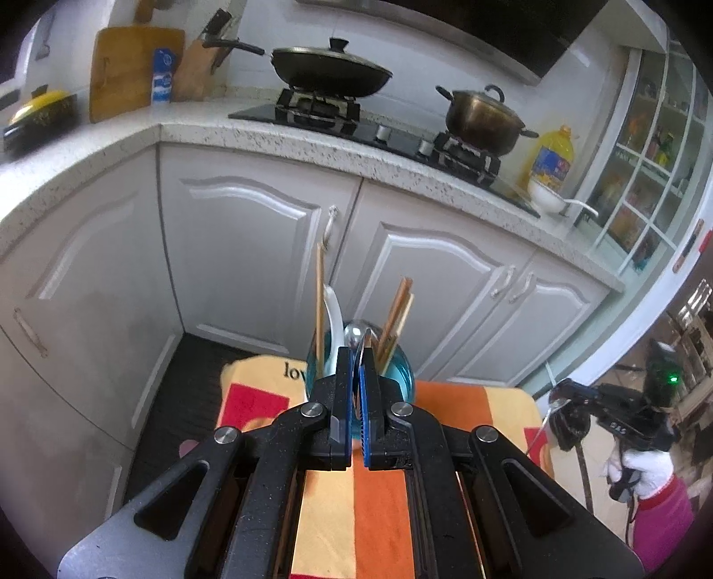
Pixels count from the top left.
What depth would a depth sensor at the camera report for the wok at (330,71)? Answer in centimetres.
Roughly 47.1 cm.
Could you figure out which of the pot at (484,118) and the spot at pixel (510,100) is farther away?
The spot at pixel (510,100).
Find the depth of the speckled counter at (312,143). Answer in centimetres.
Roughly 41.7 cm.
